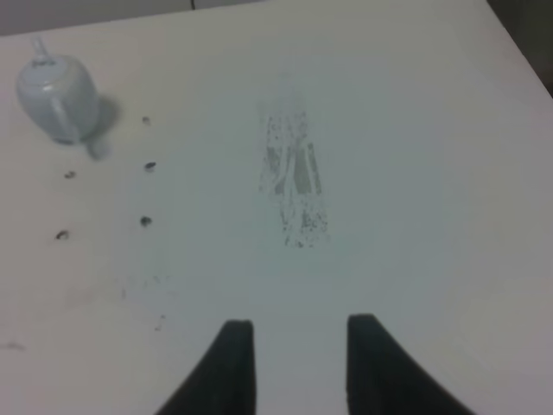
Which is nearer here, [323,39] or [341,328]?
[341,328]

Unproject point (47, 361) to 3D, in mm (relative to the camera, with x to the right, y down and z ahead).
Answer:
(-172, 114, 396)

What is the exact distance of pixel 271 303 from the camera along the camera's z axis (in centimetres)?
41.5

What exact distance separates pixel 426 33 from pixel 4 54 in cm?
50.7

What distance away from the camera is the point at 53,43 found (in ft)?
2.145

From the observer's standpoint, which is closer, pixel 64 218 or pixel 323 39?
pixel 64 218

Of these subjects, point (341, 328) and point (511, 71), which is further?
point (511, 71)

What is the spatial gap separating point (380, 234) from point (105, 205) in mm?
250

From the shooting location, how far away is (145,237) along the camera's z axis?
46.2cm

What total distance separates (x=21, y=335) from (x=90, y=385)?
0.243 ft

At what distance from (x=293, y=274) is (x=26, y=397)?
21.5 cm

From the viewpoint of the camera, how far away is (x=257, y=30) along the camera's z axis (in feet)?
2.125

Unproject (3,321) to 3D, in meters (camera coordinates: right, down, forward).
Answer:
(-0.217, 0.089, 0.419)

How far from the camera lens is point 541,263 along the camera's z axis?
0.426 m

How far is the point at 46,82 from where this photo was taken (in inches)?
19.12

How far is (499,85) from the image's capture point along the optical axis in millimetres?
562

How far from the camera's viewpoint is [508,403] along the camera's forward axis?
0.360m

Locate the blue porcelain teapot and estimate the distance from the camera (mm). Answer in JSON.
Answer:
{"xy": [59, 99], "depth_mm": 497}
